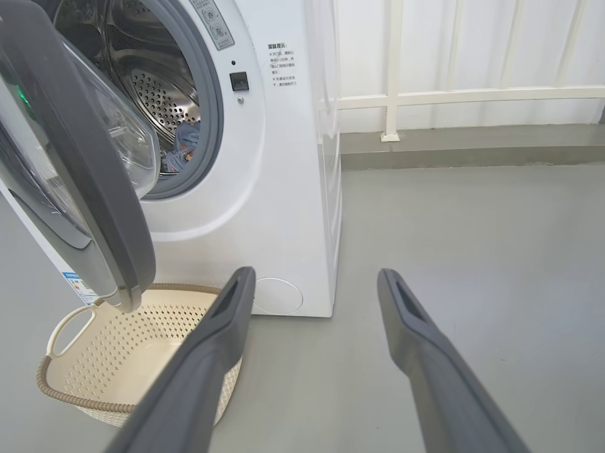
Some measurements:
Question: How much farther than point (473, 307) is the white railing near (471, 94) from the camera? Answer in m. Roughly is fine.
Answer: 0.51 m

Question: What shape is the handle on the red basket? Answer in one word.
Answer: Curved, though the basket is cream, not red.

Question: camera to point (285, 65) distance pls
Answer in m. Roughly is fine.
Answer: 0.36 m

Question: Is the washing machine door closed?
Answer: No, the door is open.

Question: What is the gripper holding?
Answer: Nothing; it is empty.

